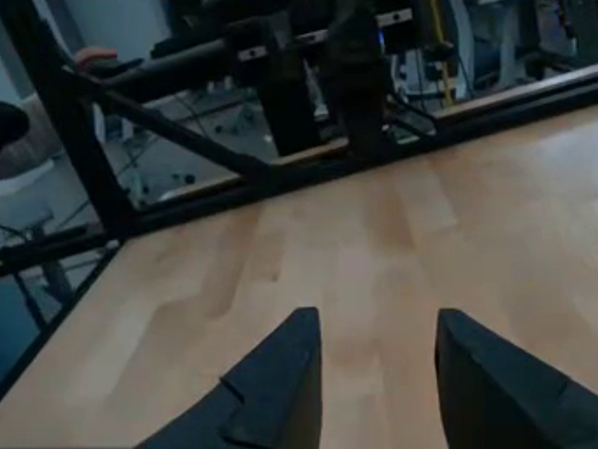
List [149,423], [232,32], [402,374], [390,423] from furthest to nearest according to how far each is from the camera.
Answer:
[232,32], [149,423], [402,374], [390,423]

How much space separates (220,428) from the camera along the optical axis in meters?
0.062

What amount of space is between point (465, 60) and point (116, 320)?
86.40 inches

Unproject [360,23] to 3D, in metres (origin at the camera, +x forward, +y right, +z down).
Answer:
(0.523, 0.057, -0.184)

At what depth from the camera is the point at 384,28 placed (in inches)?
21.07

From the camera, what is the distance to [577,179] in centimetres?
52.6

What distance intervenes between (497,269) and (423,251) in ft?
0.251

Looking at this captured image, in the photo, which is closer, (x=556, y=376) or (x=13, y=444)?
(x=556, y=376)

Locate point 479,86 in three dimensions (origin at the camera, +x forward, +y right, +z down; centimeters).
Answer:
(245.0, 78.5, -59.6)

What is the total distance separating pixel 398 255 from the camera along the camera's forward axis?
502mm

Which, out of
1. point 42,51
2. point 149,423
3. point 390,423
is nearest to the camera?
point 390,423

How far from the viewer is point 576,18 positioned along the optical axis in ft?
7.361

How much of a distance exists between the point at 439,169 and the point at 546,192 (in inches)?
6.30

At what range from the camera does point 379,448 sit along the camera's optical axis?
12.13 inches

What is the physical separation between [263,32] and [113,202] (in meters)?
0.366

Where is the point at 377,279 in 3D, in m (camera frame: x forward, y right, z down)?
(0.475, 0.067, 0.046)

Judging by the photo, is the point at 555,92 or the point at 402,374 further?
the point at 555,92

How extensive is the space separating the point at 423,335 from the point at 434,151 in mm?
387

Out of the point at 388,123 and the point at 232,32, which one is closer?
the point at 232,32

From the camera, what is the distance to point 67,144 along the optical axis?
75.7cm

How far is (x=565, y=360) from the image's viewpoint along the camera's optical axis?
1.054 feet

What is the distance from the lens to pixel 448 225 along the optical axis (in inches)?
20.70

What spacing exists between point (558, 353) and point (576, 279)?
0.260 ft
